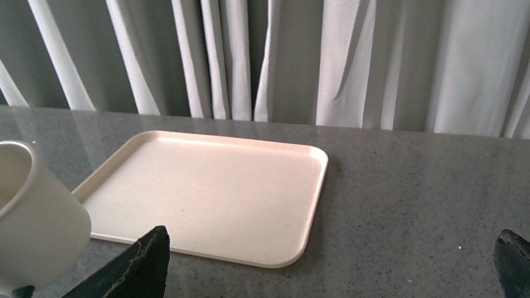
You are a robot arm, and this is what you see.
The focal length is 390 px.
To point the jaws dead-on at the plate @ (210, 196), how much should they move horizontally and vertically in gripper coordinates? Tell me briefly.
Go 12.3 cm left and 22.8 cm down.
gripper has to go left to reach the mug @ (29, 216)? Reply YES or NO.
YES
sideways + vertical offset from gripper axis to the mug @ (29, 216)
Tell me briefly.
Go 17.1 cm left and 8.1 cm down.
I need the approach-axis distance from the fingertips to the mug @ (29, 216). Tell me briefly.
10.6 cm from the fingertips.
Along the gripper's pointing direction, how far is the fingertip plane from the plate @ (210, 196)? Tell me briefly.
32.5 cm along the approach axis.
